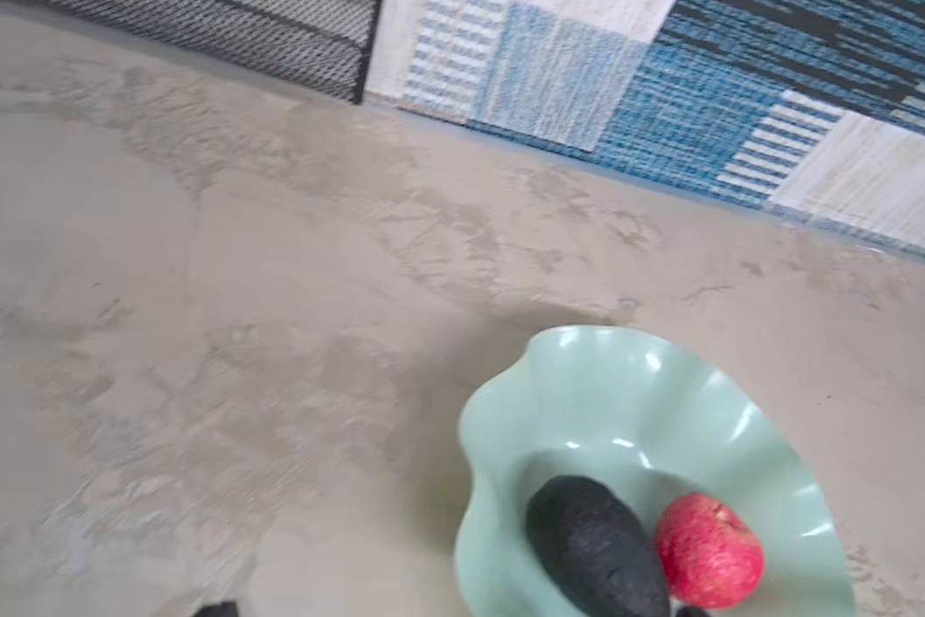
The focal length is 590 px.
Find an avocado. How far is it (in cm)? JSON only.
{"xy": [590, 539], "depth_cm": 29.9}
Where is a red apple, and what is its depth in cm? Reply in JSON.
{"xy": [706, 544], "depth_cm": 31.5}
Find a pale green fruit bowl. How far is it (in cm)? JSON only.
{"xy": [607, 405], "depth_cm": 37.3}
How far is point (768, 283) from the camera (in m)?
0.54
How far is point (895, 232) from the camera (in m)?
0.66
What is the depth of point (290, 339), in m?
0.37
